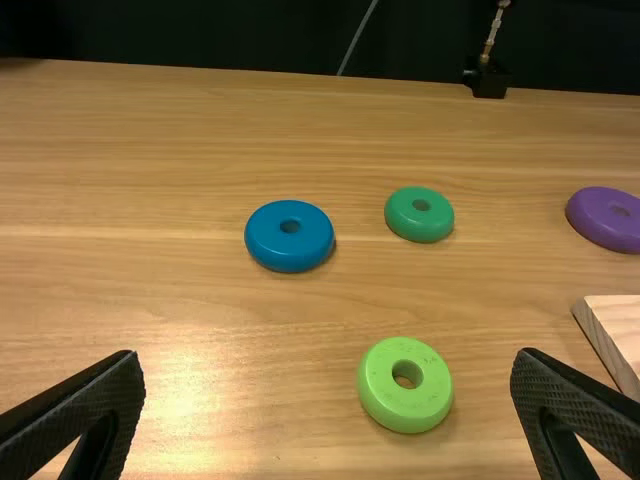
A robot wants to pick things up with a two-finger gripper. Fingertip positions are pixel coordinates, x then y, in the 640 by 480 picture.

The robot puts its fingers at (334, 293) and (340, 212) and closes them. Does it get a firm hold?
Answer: No

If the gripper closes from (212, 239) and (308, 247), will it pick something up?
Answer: No

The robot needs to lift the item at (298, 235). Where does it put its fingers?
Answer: [[231, 240], [345, 243]]

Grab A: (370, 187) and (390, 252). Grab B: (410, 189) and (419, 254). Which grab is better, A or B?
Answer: B

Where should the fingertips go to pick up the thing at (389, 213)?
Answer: [[372, 206], [464, 233]]

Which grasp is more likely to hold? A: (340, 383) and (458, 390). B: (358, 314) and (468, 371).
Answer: A

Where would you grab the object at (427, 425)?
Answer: [[343, 358], [464, 425]]

